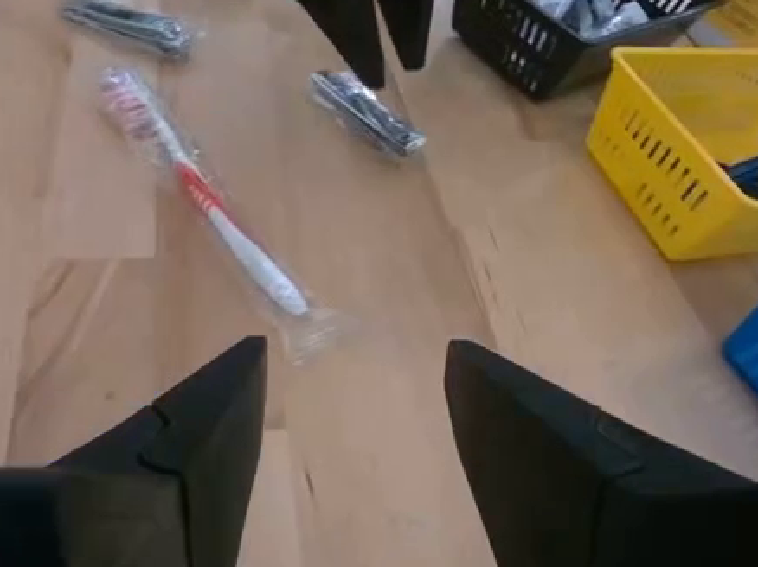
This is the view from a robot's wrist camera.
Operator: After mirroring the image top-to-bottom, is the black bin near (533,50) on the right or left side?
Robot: Right
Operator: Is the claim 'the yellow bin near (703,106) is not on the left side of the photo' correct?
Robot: Yes
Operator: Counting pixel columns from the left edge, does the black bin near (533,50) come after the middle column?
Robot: Yes
